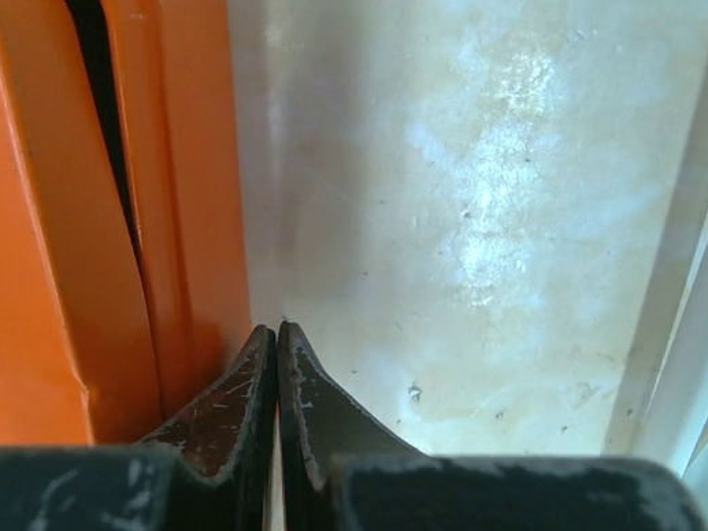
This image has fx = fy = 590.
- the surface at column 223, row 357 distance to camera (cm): 14
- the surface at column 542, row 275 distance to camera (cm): 16
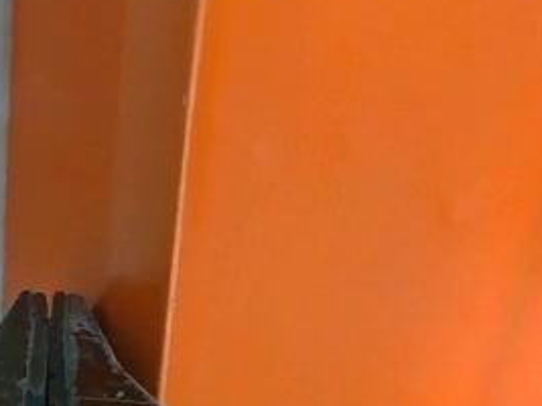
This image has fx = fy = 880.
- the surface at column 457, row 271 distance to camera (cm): 20
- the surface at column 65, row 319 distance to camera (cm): 13
